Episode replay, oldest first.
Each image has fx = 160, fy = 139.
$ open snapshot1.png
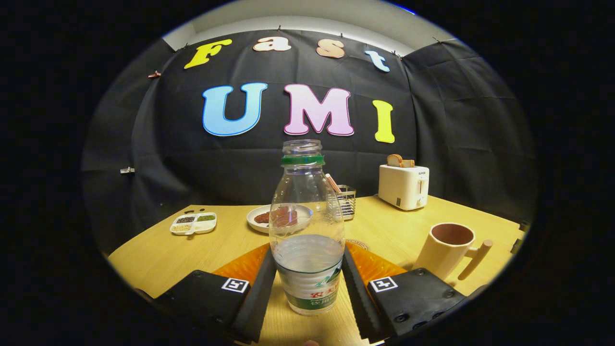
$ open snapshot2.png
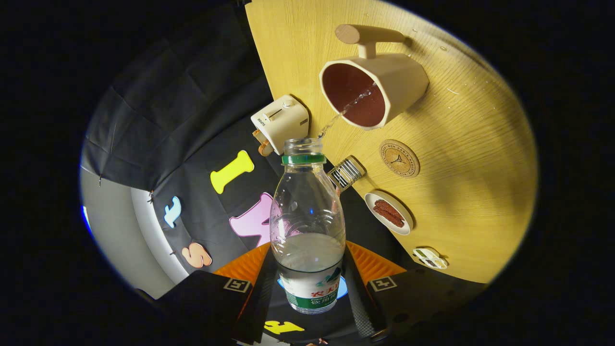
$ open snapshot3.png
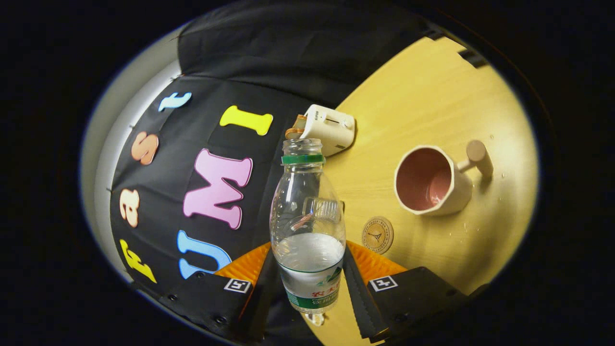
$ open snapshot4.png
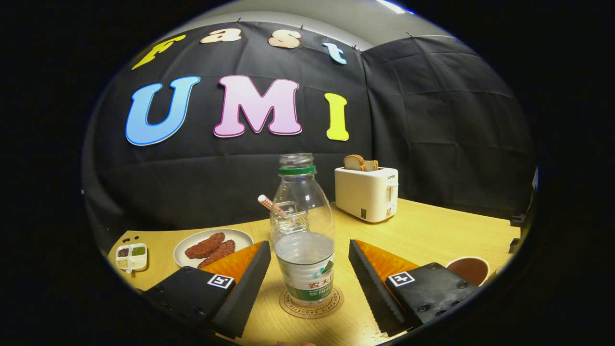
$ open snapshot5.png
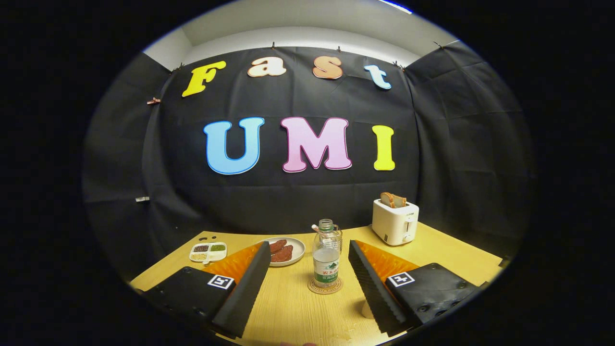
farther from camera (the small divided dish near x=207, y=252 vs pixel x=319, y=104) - Pixel x=319, y=104.
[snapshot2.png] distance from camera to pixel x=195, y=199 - 76.5 centimeters.
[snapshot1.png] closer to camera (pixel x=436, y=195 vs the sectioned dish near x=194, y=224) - The sectioned dish near x=194, y=224.
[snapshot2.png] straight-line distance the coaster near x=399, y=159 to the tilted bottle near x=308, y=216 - 24.5 centimeters.
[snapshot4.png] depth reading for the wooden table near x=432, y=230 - 29.8 centimeters.
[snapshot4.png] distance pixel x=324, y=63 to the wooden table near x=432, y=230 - 101.5 centimeters.
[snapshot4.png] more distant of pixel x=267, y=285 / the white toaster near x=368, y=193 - The white toaster near x=368, y=193.
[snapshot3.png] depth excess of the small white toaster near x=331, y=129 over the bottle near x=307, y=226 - 32.7 centimeters.
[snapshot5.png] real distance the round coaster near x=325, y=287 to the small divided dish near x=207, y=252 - 45.2 centimeters.
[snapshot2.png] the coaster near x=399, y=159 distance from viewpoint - 26.4 centimeters.
